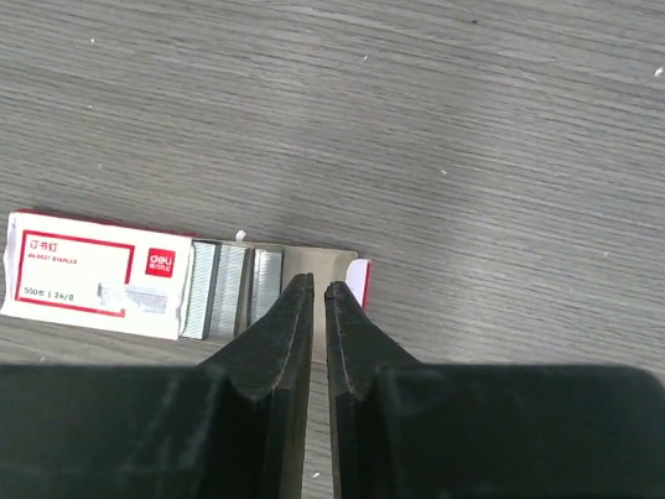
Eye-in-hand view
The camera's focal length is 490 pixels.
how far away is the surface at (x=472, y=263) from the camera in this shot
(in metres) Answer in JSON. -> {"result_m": 0.186}
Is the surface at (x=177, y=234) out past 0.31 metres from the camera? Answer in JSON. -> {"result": false}
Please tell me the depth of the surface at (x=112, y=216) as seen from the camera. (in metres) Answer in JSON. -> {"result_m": 0.186}
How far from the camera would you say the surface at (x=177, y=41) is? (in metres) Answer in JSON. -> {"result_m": 0.184}
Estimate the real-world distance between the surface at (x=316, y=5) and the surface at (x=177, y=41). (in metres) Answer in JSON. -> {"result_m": 0.056}
